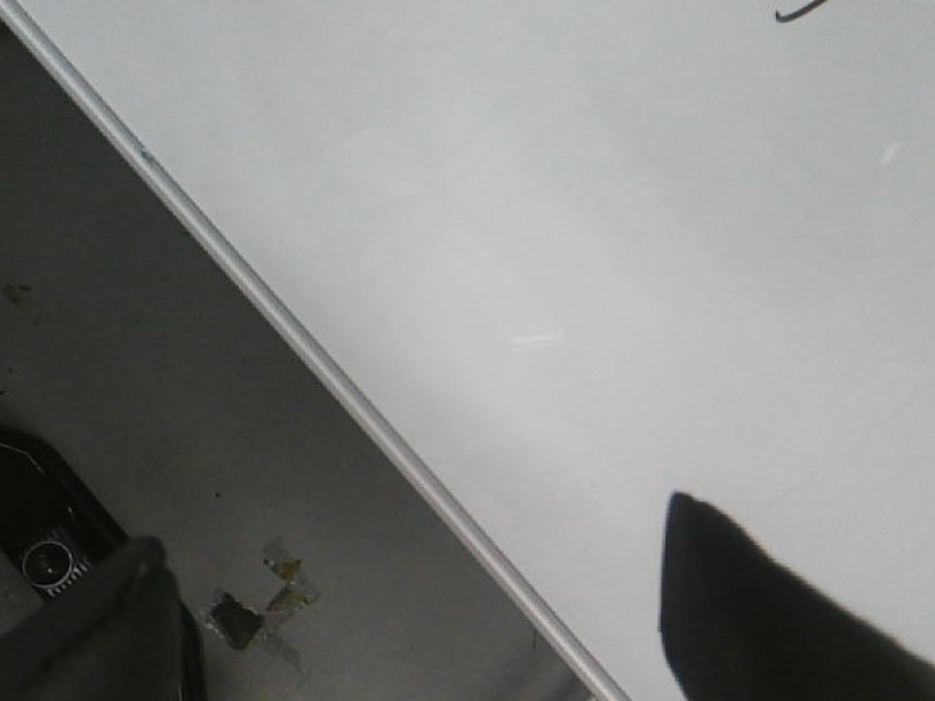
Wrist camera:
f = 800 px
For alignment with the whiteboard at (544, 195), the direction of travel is right.
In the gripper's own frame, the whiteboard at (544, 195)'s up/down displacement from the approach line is 20 millimeters up.
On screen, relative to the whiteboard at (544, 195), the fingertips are lower.
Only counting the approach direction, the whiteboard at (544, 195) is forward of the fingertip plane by 257 millimeters.
